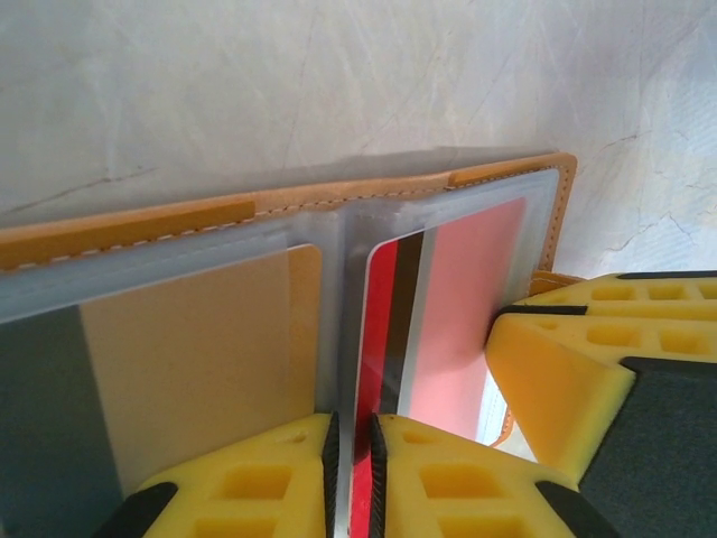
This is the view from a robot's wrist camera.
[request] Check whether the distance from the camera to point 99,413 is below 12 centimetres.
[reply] Yes.
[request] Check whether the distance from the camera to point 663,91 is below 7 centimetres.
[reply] No.
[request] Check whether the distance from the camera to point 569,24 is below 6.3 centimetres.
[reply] No.
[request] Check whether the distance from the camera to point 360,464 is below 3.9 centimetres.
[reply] No.
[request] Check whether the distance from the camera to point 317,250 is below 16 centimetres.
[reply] Yes.
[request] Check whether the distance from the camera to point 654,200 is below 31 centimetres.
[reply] Yes.
